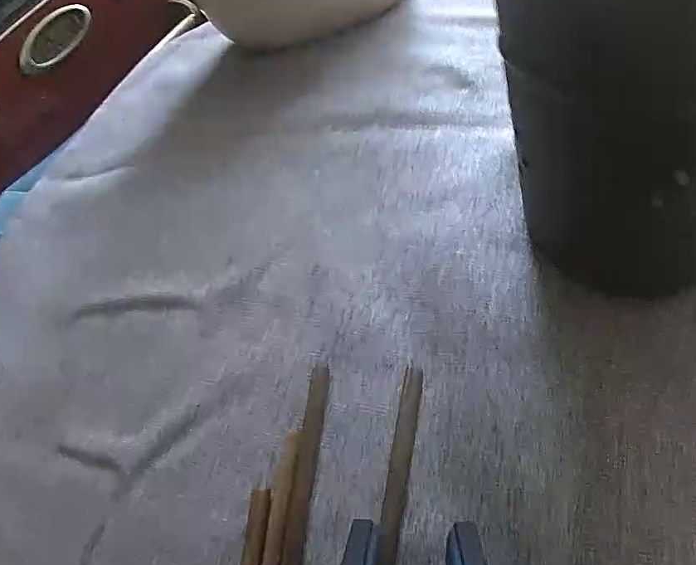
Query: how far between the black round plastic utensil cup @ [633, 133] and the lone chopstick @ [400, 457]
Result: 4.2 in
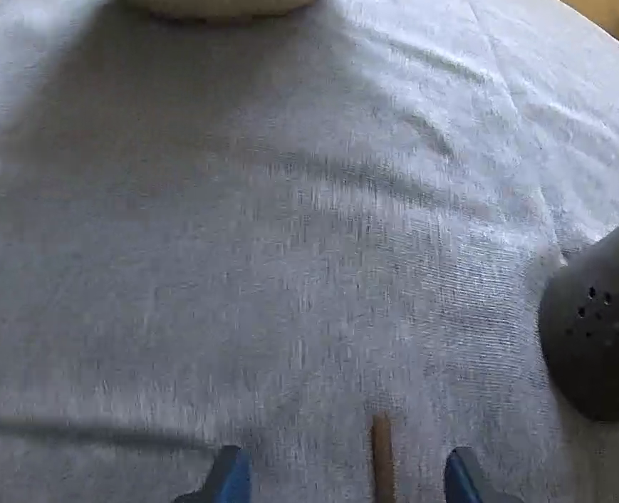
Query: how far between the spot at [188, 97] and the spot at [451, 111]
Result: 5.2 in
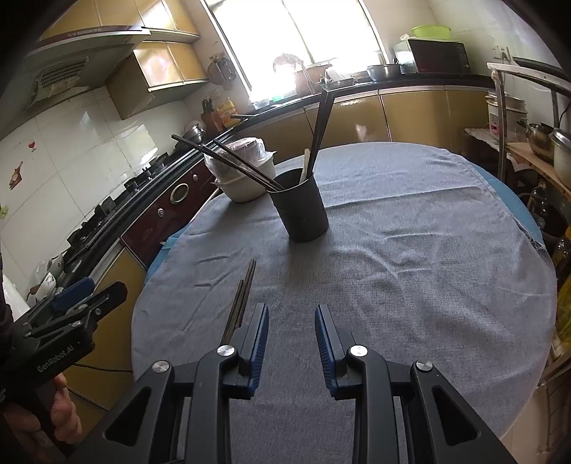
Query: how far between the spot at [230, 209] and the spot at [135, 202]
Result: 11.9 in
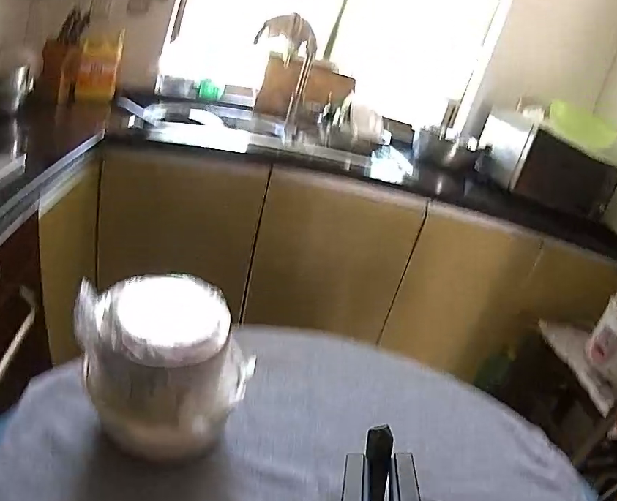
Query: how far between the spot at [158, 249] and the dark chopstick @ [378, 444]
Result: 43.4 in
